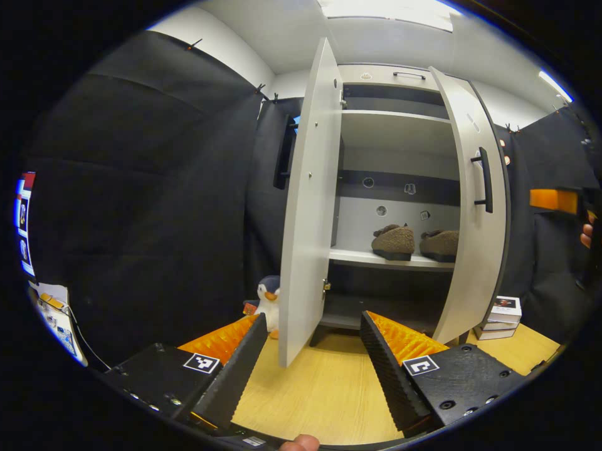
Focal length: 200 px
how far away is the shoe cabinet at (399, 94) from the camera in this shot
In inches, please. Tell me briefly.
I'd say 18 inches.
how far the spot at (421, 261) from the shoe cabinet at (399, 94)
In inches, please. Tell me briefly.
The distance is about 23 inches.
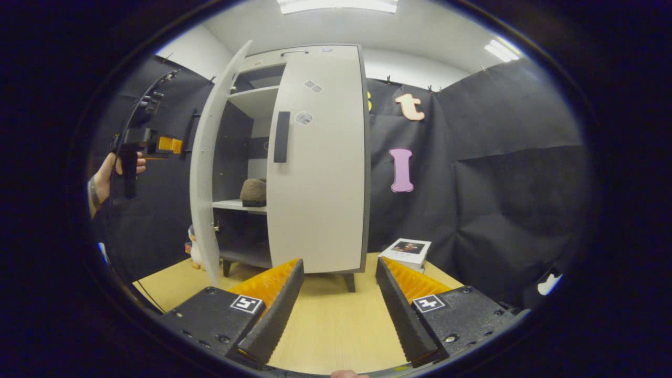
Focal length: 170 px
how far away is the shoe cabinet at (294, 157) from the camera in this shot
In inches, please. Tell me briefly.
I'd say 16 inches.
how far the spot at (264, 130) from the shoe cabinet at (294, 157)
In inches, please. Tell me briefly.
The distance is about 18 inches.
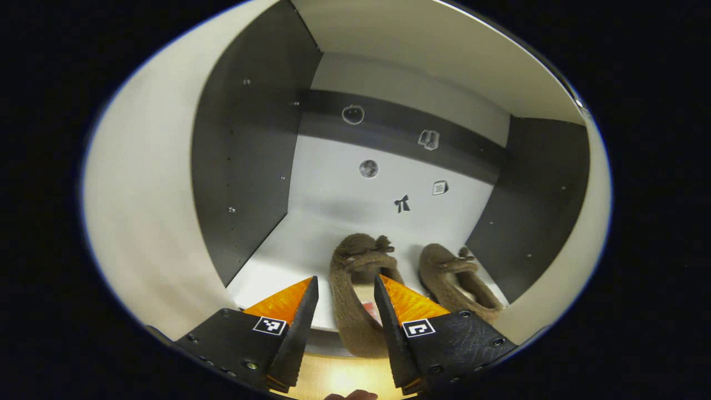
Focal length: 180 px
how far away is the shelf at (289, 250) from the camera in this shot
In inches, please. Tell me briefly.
I'd say 11 inches.
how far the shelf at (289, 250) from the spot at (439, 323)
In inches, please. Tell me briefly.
The distance is about 11 inches.
